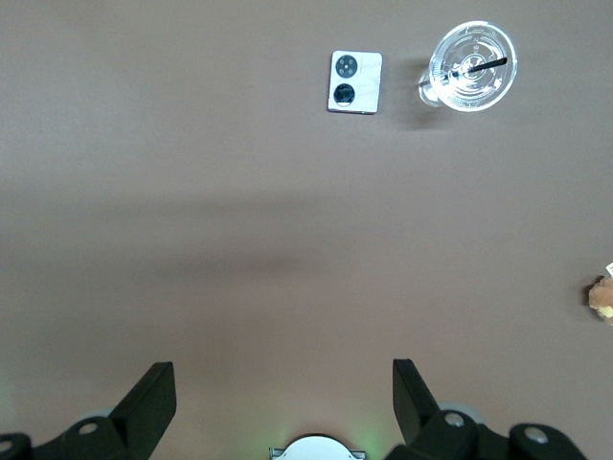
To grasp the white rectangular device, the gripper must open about 3 inches.
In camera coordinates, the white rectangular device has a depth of 22 inches.
